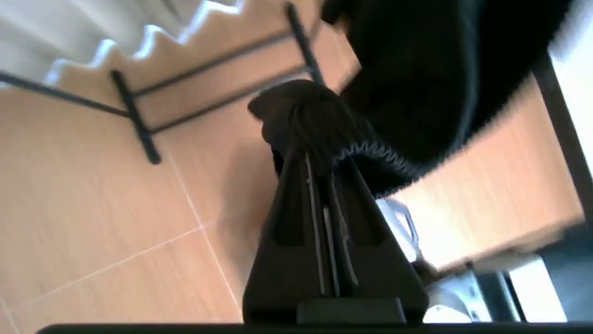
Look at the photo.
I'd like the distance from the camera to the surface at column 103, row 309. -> About 4.2 feet
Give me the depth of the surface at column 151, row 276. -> About 4.2 feet
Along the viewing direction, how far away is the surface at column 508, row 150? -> About 4.7 feet
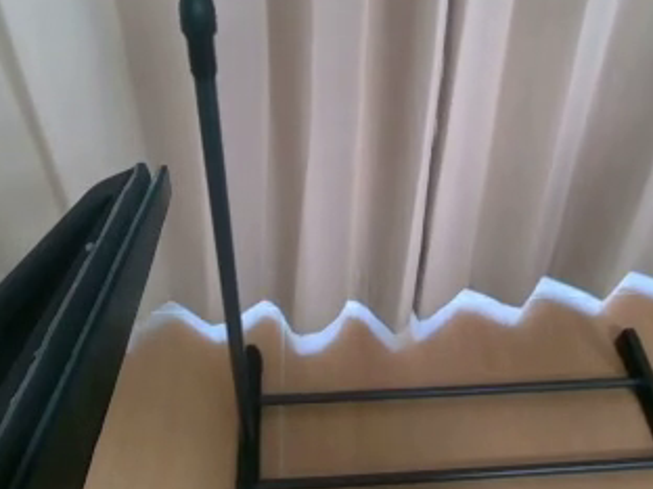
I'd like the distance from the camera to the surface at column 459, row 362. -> About 4.7 feet
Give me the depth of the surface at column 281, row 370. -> About 4.7 feet
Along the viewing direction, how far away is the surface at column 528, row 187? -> About 4.1 feet
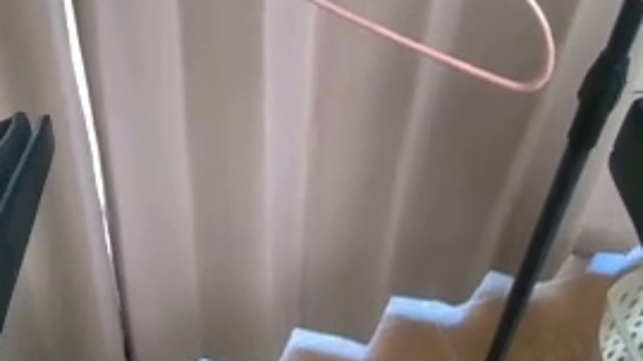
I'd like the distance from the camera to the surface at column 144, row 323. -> About 3.9 feet
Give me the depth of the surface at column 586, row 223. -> About 5.0 feet
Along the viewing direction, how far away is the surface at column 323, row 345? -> About 4.9 feet
